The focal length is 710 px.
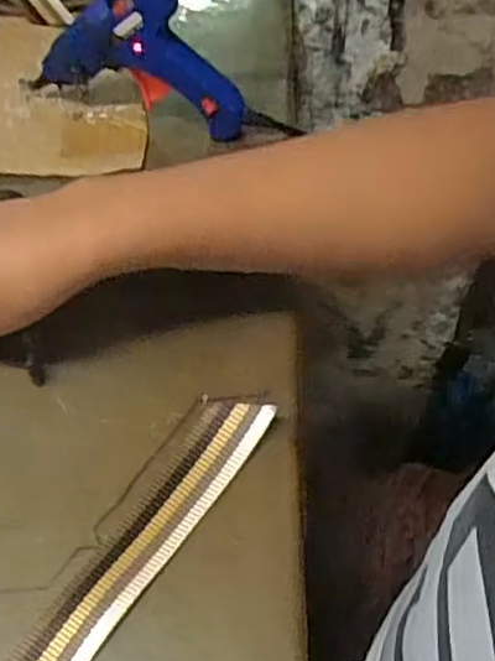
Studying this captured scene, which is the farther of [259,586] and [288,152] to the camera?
[288,152]

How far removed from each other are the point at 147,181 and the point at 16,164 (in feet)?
0.60

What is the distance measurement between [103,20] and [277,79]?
14.0 cm

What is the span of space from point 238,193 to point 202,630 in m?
0.20

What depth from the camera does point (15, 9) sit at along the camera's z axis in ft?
1.90

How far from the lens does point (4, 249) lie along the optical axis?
0.33m

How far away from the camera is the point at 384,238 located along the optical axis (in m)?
0.36

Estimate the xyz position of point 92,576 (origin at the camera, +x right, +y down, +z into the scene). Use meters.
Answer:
(-0.074, 0.116, 0.316)

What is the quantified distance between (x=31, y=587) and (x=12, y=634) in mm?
24

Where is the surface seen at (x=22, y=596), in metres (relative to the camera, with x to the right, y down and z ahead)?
(-0.105, 0.124, 0.308)

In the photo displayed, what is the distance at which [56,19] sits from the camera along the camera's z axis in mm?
570

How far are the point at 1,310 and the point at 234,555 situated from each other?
16.3cm

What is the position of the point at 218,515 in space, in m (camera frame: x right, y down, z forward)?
(-0.014, 0.091, 0.338)

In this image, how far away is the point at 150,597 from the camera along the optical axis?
308 mm

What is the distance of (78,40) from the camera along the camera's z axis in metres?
0.47

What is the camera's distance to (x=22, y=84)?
52.9 centimetres

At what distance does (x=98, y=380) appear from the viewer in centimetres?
38.7

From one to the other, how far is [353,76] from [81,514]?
418 mm

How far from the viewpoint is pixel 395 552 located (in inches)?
18.28
